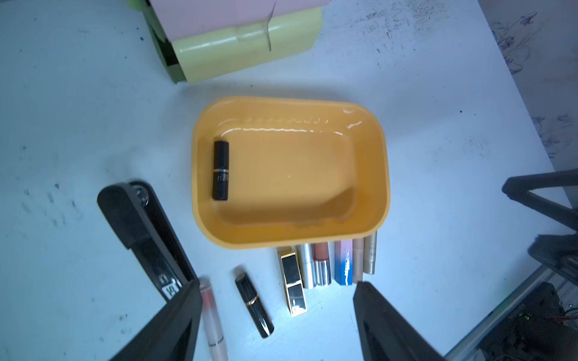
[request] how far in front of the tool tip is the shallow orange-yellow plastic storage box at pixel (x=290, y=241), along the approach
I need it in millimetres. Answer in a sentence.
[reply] The along-axis distance from the fingertips to the shallow orange-yellow plastic storage box works out to 118 millimeters.
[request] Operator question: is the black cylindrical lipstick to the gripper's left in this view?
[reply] yes
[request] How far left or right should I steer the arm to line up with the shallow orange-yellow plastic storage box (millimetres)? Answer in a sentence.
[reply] The side offset from the fingertips to the shallow orange-yellow plastic storage box works out to 7 millimeters to the right.
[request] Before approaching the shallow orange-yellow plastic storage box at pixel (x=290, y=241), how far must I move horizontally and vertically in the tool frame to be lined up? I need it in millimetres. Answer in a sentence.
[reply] Aligning the claw with the shallow orange-yellow plastic storage box at pixel (x=290, y=241) in the end effector's frame takes 7 millimeters to the right and 81 millimeters down.
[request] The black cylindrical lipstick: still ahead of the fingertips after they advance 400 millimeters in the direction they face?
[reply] no
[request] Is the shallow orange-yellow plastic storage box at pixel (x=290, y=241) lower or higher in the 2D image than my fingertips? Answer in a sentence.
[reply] The shallow orange-yellow plastic storage box at pixel (x=290, y=241) is higher in the 2D image.
